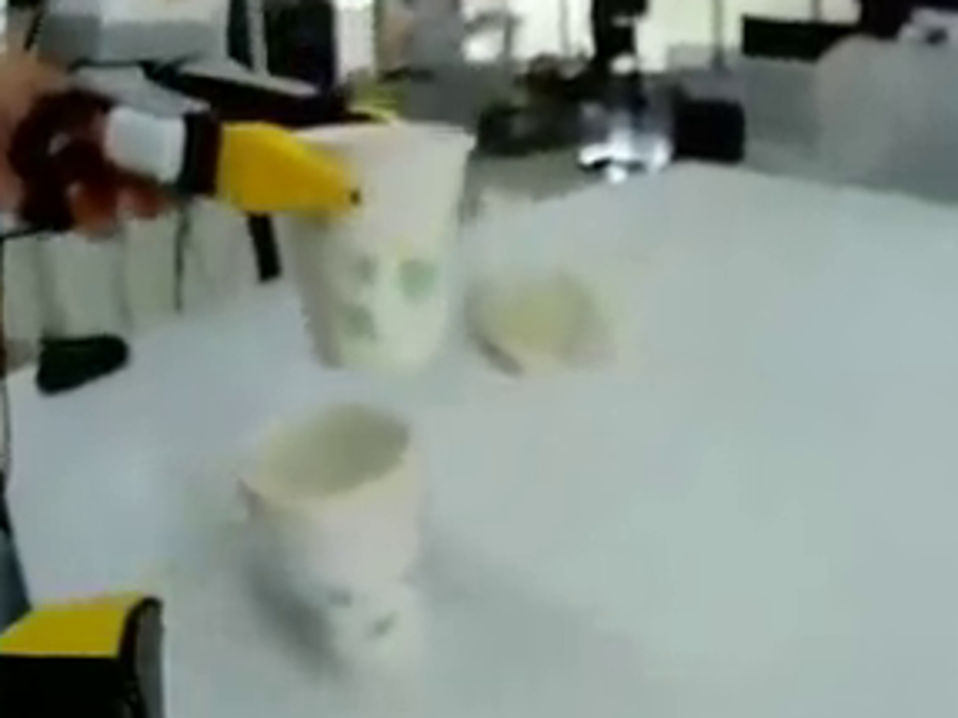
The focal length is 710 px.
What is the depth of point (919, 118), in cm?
104.7
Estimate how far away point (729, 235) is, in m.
0.85
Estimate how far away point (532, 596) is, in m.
0.31
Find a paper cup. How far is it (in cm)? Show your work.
Location: (372, 265)
Edge pixels: (287, 234), (456, 253)
Size in pixels = √((456 - 287)² + (253 - 234)²) = 170 px
Real size ≈ 6.0 cm
Depth = focal length × real size / size in pixels = 710 × 6.0 / 170 = 25.1 cm
